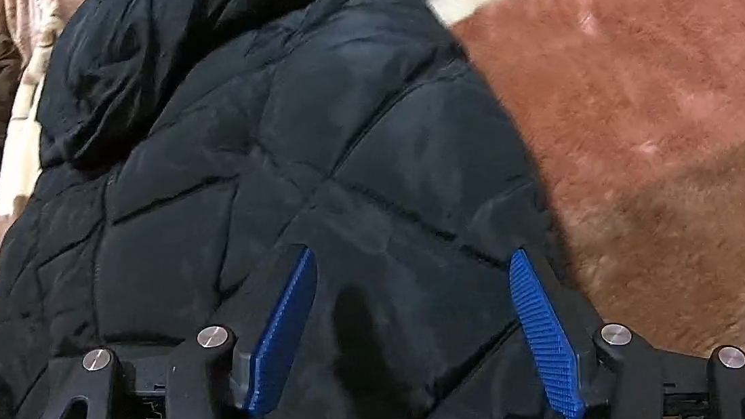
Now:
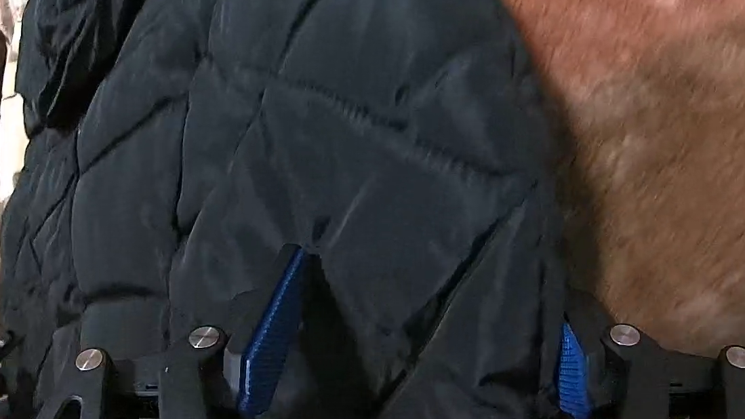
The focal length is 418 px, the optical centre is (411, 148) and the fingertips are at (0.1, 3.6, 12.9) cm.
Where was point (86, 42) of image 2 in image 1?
[128, 98]
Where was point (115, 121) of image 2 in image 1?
[158, 183]
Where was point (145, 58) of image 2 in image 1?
[194, 133]
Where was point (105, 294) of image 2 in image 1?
[133, 338]
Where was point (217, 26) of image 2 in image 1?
[269, 119]
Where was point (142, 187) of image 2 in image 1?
[183, 248]
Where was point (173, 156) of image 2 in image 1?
[219, 228]
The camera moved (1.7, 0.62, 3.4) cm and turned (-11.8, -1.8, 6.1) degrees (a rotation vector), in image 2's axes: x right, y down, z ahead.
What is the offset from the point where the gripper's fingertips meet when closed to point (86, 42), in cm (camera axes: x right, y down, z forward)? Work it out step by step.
Match in image 1: (128, 98)
Lens distortion: too large to triangulate
Depth by eye ≈ 21.2 cm
Right of the camera ≈ -22.0 cm
Down from the camera ≈ -7.2 cm
Offset = (right, down, depth) − fingertips = (-22.0, -7.2, 21.2) − (0.1, 3.6, 12.9) = (-22.1, -10.8, 8.3) cm
Between the fingers? no
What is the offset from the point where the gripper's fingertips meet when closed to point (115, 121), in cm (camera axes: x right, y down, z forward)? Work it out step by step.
Match in image 1: (158, 183)
Lens distortion: too large to triangulate
Depth by eye ≈ 18.0 cm
Right of the camera ≈ -15.6 cm
Down from the camera ≈ -1.5 cm
Offset = (right, down, depth) − fingertips = (-15.6, -1.5, 18.0) − (0.1, 3.6, 12.9) = (-15.7, -5.1, 5.1) cm
Between the fingers? no
